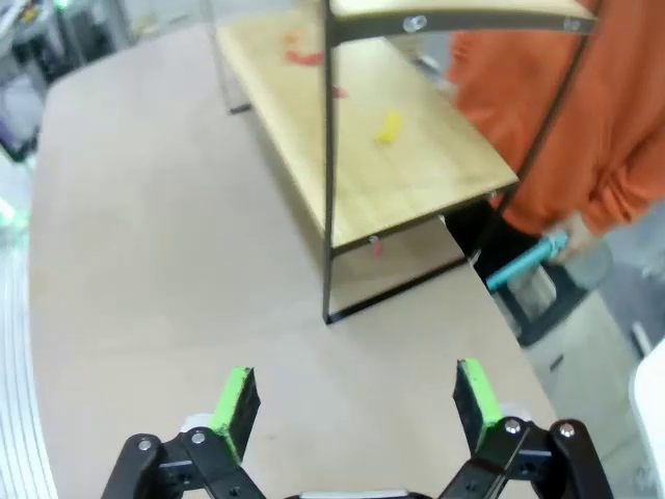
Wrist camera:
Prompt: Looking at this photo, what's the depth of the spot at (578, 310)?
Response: 1.38 m.

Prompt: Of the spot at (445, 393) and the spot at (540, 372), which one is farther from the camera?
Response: The spot at (540, 372).

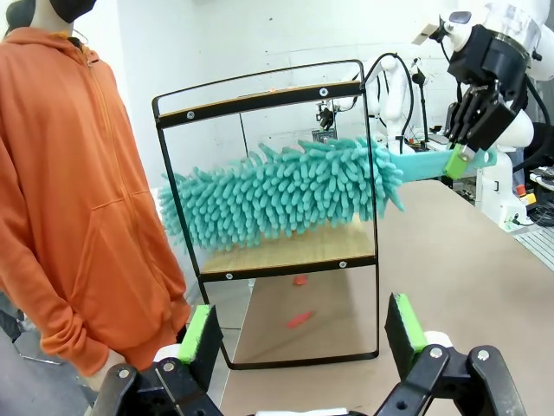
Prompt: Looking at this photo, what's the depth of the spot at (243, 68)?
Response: 3.29 m.

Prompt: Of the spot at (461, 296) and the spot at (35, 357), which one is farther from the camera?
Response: The spot at (35, 357).

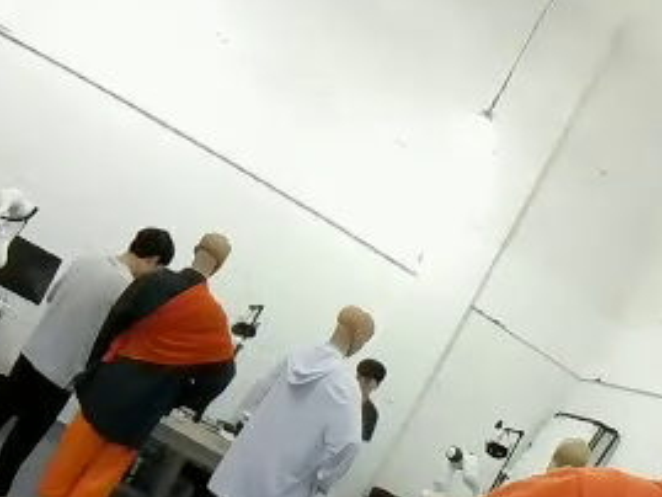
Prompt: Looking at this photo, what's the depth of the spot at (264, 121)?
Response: 5.75 m.

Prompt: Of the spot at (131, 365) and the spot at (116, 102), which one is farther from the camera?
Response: The spot at (116, 102).

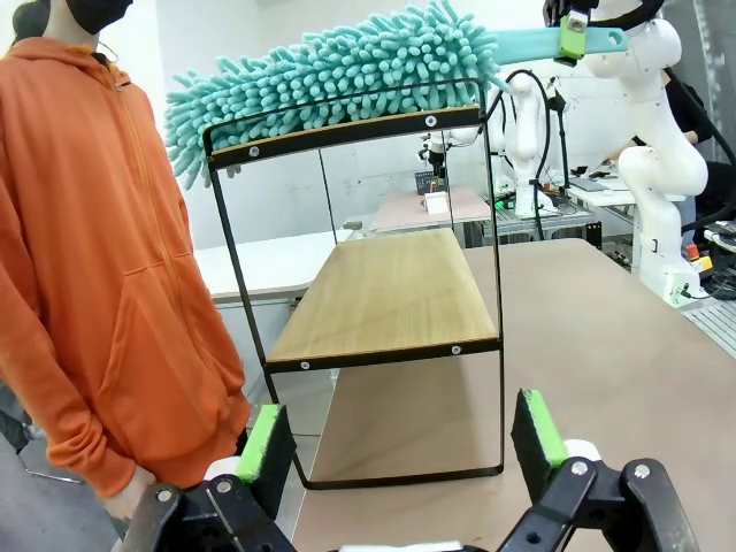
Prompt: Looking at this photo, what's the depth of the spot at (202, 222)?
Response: 1.95 m.

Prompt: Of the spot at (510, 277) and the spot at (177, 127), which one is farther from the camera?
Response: The spot at (510, 277).

